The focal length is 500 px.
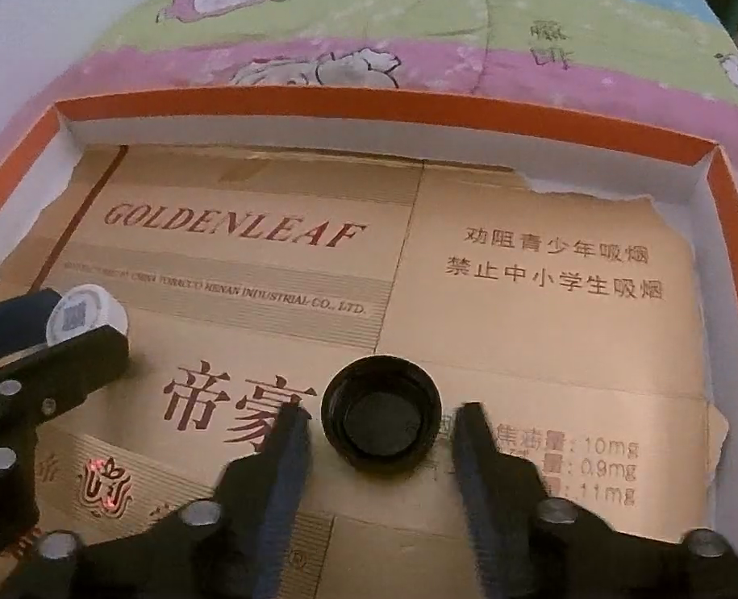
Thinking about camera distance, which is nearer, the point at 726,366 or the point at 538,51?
the point at 726,366

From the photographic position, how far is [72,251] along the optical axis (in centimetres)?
18.0

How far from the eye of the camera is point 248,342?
0.148 metres

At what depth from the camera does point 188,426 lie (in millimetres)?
134

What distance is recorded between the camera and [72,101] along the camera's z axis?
0.201 m

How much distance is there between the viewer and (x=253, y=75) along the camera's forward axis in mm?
242

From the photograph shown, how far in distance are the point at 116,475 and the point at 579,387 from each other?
0.137 metres

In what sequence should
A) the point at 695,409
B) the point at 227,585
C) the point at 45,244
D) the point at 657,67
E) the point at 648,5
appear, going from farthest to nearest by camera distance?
1. the point at 648,5
2. the point at 657,67
3. the point at 45,244
4. the point at 695,409
5. the point at 227,585

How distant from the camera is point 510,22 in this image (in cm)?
25.9

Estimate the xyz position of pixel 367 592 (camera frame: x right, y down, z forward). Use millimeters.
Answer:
(-1, 73, 109)

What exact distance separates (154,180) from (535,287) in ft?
0.532

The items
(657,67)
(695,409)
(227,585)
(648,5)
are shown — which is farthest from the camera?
(648,5)

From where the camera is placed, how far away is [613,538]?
6.8cm

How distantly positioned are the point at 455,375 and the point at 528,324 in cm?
2.9

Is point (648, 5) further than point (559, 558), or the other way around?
point (648, 5)

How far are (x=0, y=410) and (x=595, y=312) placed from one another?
16.6 cm

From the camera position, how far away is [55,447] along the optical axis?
134mm

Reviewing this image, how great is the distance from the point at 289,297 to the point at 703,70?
27.6 cm

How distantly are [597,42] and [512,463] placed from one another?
0.856 feet

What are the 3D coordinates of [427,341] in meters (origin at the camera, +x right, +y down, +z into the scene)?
(0.017, 0.012, 0.144)

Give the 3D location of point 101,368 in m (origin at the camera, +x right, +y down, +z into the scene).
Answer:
(-0.081, 0.021, 0.135)

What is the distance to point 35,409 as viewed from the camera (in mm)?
105

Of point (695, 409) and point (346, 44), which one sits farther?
point (346, 44)
